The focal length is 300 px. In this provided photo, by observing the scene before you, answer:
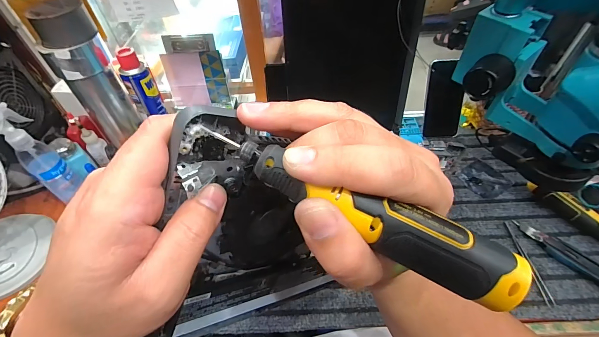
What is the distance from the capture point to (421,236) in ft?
0.43

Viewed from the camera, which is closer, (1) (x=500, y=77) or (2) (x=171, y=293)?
(2) (x=171, y=293)

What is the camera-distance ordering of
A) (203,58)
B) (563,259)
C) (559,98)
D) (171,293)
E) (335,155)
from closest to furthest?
(335,155), (171,293), (559,98), (563,259), (203,58)

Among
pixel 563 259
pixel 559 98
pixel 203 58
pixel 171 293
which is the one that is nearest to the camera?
pixel 171 293

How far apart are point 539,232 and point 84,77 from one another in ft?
2.70

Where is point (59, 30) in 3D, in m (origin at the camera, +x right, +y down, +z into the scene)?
(-0.380, -0.218, 0.470)

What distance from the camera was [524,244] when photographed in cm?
49.7

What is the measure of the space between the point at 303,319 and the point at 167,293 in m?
0.34

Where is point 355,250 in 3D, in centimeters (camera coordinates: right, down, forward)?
(2.5, 3.6, 13.1)

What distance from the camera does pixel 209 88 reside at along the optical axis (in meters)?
0.62

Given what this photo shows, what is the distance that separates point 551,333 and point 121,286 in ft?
1.76

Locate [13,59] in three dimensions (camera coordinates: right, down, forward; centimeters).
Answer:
(-51.5, -19.7, 53.5)

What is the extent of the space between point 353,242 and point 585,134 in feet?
1.24

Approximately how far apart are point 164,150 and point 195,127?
19 mm

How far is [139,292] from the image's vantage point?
0.472ft

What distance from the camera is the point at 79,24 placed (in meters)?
0.48

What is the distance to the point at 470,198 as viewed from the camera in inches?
22.07

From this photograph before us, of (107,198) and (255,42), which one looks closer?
(107,198)

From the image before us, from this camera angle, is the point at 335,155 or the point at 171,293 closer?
the point at 335,155

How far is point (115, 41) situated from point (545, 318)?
1.17 metres

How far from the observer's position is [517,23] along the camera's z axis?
1.221 feet

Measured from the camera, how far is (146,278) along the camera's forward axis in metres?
0.15

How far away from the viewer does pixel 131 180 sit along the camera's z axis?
143 mm
